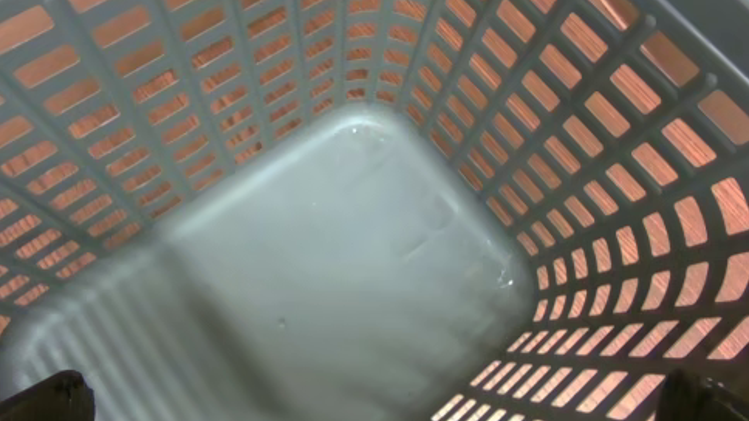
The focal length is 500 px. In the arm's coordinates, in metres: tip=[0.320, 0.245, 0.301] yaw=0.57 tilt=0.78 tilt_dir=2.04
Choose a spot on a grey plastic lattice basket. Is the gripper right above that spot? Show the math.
Grey plastic lattice basket: pixel (375, 36)
Spot straight below the gripper: (318, 392)
Offset right in the picture: about 0.028 m
Offset up in the picture: about 0.230 m
Picture right, in the arm's axes = (cos(yaw), sin(yaw)) = (cos(0.57), sin(0.57)) = (0.842, 0.540)
Picture up, in the arm's axes = (-sin(yaw), cos(yaw)) = (-0.540, 0.842)
Move = offset right * picture right + offset up * picture up = 0.028 * (0.842, 0.540) + 0.230 * (-0.540, 0.842) = (-0.101, 0.209) m
New position = tip + move = (0.320, 0.245) + (-0.101, 0.209) = (0.219, 0.454) m
Length of the move = sqrt((-0.101)^2 + 0.209^2) = 0.232 m
Lined up (within 0.02 m)? 0.232 >= 0.02, so no
